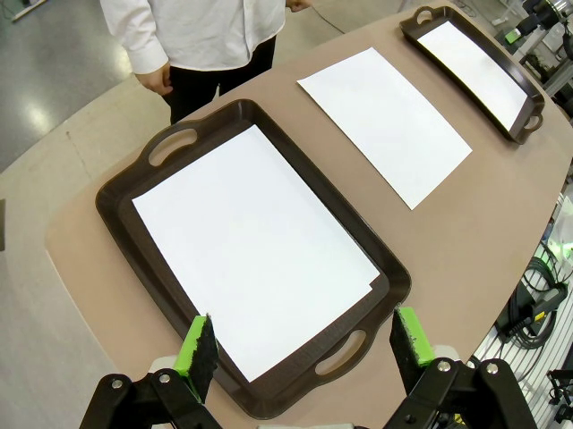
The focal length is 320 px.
Which is the closer of the two, point (166,389) or point (508,319)?
point (166,389)
Less than 350 millimeters between the lens and point (273,211)?
nope
Looking at this photo, what's the depth of point (271,266)?
434 millimeters
Give the depth of point (457,392) relative to the camera.
85 millimeters
